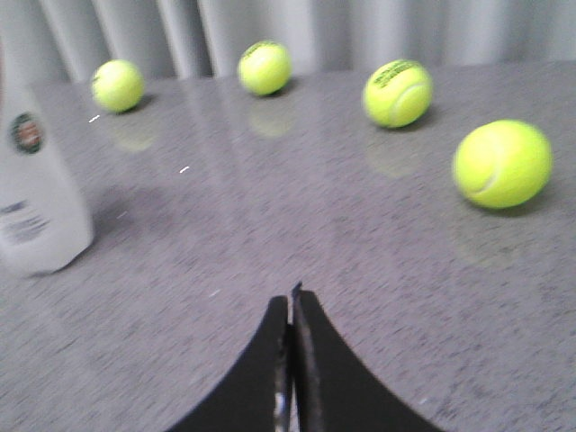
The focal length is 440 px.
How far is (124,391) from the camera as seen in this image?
275 mm

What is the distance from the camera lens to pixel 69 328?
323 millimetres

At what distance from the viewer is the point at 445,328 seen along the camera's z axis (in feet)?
0.90

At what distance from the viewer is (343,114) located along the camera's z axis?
0.53 m

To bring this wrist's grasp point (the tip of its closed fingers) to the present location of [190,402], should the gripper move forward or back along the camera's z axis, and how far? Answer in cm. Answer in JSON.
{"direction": "forward", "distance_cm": 14.5}

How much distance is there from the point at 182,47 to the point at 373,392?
0.71 metres

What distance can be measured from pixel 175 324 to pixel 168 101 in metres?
0.42

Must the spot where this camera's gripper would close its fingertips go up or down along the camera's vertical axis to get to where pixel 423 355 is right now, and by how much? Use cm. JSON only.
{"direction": "down", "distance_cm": 5.6}

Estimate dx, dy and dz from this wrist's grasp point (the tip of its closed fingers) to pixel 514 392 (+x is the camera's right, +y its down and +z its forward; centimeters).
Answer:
(11.9, 6.7, 12.1)

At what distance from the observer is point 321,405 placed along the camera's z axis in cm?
6.7

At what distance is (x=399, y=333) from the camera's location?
0.28 m

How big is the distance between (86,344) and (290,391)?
27.8 cm

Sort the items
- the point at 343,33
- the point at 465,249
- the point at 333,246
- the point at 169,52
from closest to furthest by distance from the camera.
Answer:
the point at 465,249 → the point at 333,246 → the point at 343,33 → the point at 169,52

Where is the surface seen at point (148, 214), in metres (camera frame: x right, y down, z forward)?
(-0.130, 0.009, 0.424)

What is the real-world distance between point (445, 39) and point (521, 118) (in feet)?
0.64

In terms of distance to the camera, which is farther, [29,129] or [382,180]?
[382,180]

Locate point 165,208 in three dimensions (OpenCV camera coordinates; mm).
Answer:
(-116, 3, 428)

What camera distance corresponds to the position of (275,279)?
1.082 ft

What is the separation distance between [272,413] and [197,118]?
21.60 inches

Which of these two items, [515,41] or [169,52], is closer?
[515,41]

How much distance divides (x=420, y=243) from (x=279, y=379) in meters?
0.28

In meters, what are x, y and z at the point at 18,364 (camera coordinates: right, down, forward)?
(-0.182, 0.108, 0.304)

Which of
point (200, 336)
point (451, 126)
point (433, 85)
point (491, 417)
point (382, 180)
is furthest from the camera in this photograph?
point (433, 85)

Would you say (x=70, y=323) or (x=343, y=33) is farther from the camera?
(x=343, y=33)

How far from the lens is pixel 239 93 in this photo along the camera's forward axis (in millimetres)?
628

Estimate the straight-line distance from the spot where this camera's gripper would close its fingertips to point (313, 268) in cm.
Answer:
21.7

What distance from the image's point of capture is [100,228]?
1.372 feet
